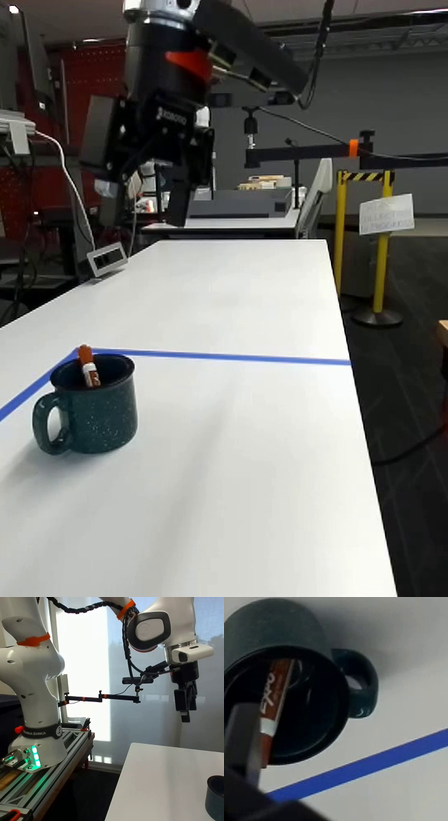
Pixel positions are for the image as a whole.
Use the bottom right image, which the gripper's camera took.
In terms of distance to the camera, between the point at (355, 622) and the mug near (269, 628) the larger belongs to the point at (355, 622).
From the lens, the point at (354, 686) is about 46 centimetres away.
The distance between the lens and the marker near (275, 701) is 40 centimetres.
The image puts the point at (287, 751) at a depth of 41 centimetres.
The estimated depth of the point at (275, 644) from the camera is 35 centimetres.
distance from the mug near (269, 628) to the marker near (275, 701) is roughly 6 centimetres
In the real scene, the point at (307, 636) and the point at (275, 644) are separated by 3 centimetres, point to point.
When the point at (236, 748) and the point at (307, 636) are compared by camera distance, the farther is the point at (307, 636).
